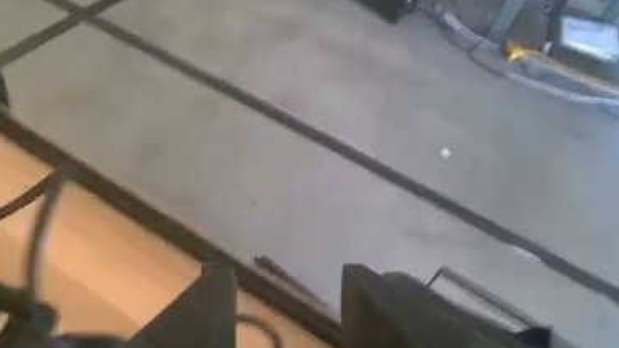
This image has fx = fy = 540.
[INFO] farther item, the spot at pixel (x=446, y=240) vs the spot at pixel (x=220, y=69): spot at pixel (x=220, y=69)
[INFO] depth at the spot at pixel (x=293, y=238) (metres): 1.8
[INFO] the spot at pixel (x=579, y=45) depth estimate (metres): 2.9
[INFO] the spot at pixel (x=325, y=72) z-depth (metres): 2.4
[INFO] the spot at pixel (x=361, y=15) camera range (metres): 2.9
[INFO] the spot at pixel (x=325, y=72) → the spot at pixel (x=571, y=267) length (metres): 1.2
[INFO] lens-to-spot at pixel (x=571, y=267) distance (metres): 2.0
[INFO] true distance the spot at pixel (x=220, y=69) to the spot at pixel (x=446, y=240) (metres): 1.1
